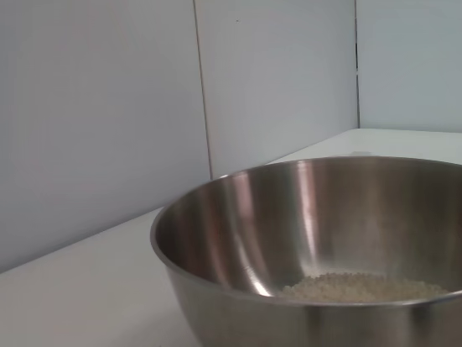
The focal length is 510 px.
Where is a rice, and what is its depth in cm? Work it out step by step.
Position in the image: (330, 287)
Edges: (284, 287), (441, 287)
Size in pixels = 441 − 284 = 157 px
Real size ≈ 10.7 cm
Distance = focal length × real size ÷ size in pixels = 510 × 10.7 ÷ 157 = 34.8 cm
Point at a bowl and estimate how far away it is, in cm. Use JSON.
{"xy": [454, 227], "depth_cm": 34.1}
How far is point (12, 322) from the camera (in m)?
0.367
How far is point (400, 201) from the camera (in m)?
0.375
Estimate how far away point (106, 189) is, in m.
0.534
